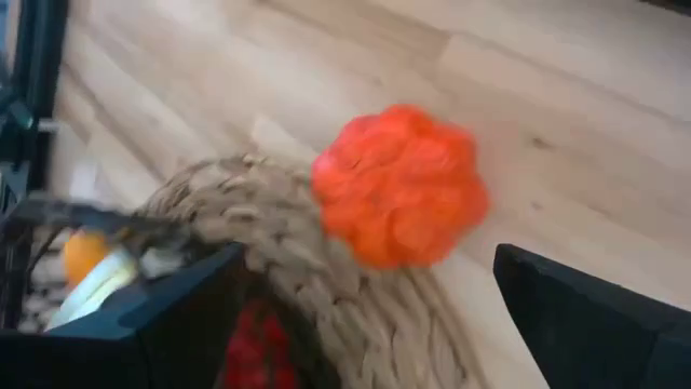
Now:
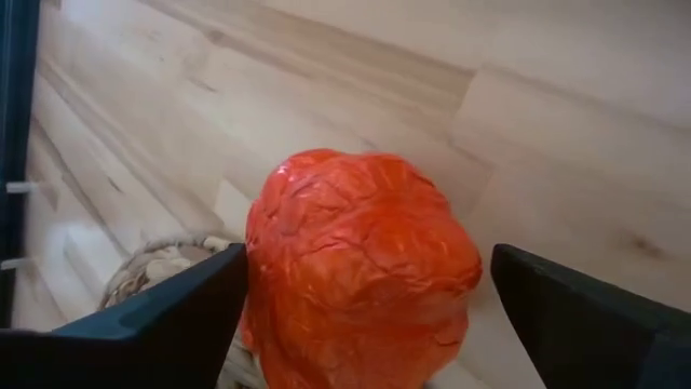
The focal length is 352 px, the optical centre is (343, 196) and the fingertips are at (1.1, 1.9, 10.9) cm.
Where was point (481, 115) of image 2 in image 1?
[455, 65]
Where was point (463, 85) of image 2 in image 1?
[442, 42]
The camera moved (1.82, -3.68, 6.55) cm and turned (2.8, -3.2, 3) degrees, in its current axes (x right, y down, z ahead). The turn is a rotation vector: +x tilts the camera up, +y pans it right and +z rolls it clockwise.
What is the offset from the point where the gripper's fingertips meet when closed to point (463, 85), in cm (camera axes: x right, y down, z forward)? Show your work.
Match in image 1: (442, 42)
Lens distortion: small
With the camera's turn undone = (442, 42) rotated by (-2.8, 3.2, -3) degrees = (454, 54)
Parallax in y = 54 - 85 = -31 px
Pixels from centre = 54 - 196 = -142 px
Depth = (focal length × move down - pixels from centre × move ahead) / parallax = (352 × (-3.68) - (-142) × 6.55) / (-31) = (-1295.36 - (-930.1)) / (-31) = -365.26 / (-31) = 11.8 cm
Right of the camera = (x - centre x) × depth / focal length = (463 - 343) × 11.8 / 352 = 4.0 cm
Down from the camera = (y - centre y) × depth / focal length = (85 - 196) × 11.8 / 352 = -3.7 cm
Offset = (right, down, depth) - fingertips = (4.0, -3.7, 11.8) - (1.1, 1.9, 10.9) = (2.9, -5.6, 0.9) cm
Between the fingers? no
